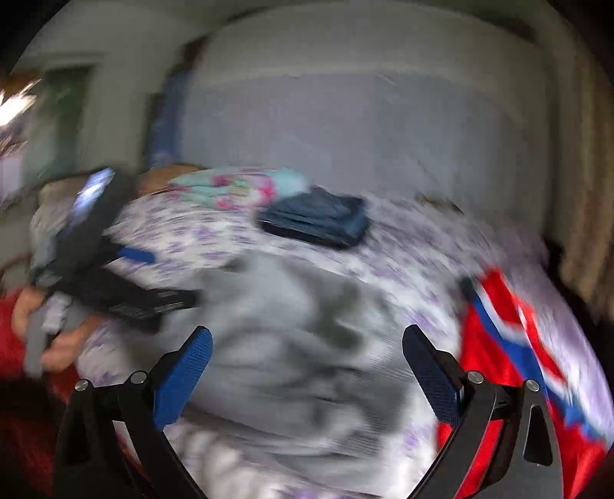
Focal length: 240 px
1. How much distance separates the camera from the grey pants at (299,346)? Roughly is fine. Don't use digits.
one hundred fifty-six millimetres
2. Taking the spot at (238,319) as the reference, how far behind it is the spot at (444,171) in depth? Roughly is fine. Don't use digits.
five hundred eighteen millimetres
3. How far does the spot at (147,207) sit from the grey pants at (299,346)? Roughly is fine. Don't use digits.
seven hundred seventy millimetres
4. Checking: how far is the spot at (238,319) from the spot at (186,183)? Roughly is fine. Don't use digits.
eight hundred fifteen millimetres
5. Distance of the spot at (190,188) from the lens? Roughly is fine. Don't use digits.
seven hundred eighty-three millimetres
